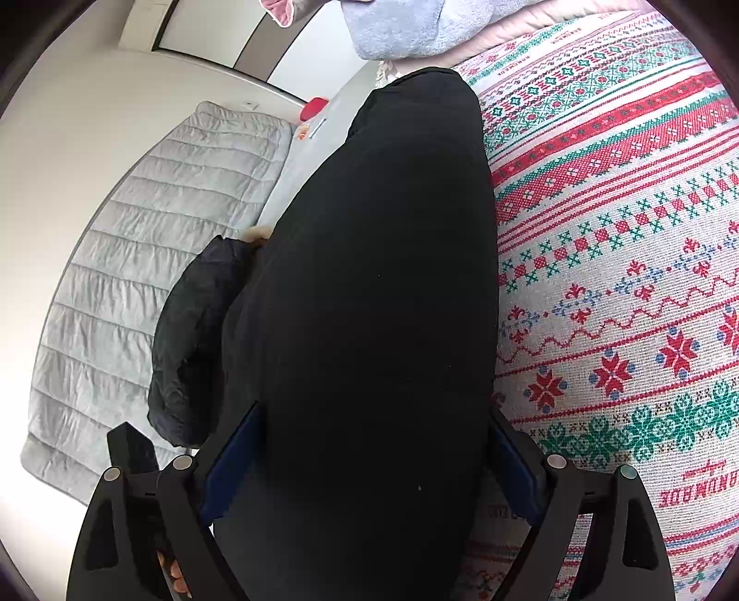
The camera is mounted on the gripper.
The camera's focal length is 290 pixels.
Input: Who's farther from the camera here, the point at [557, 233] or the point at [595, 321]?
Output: the point at [557, 233]
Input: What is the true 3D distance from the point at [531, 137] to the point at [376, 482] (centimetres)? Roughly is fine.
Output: about 20 centimetres
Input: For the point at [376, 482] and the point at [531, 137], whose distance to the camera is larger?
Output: the point at [531, 137]
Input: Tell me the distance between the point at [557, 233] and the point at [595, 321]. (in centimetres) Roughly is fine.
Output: about 5 centimetres
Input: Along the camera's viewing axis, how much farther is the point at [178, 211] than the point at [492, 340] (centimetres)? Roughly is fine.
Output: about 60 centimetres
